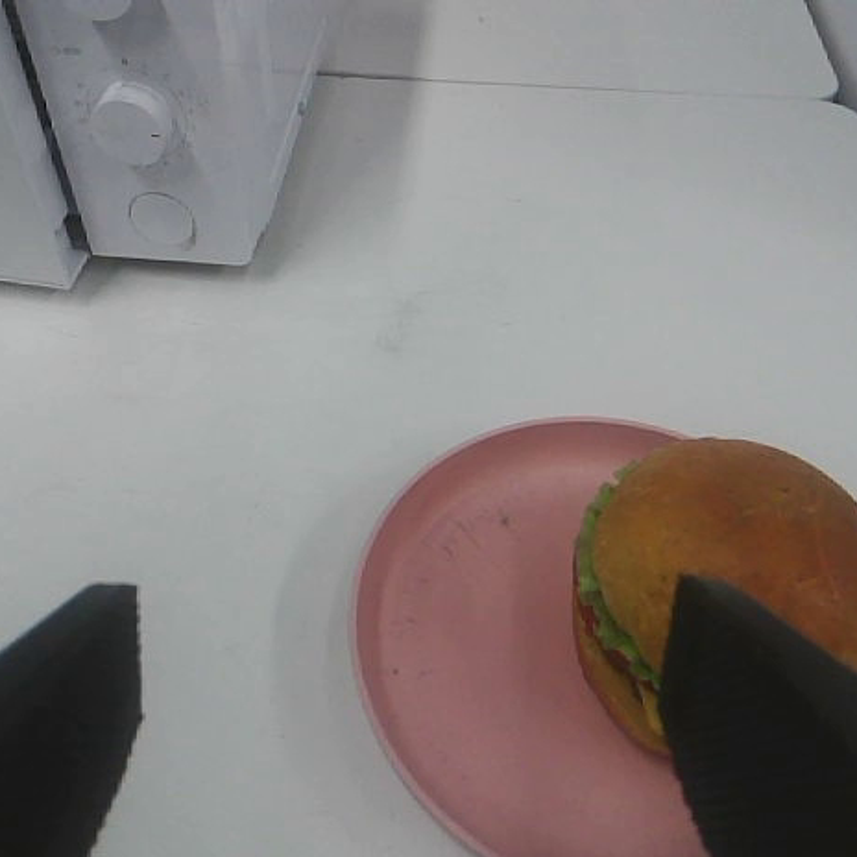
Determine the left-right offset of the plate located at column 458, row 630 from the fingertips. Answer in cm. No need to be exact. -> right 3 cm
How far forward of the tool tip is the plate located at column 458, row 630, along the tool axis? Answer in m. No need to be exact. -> 0.23 m
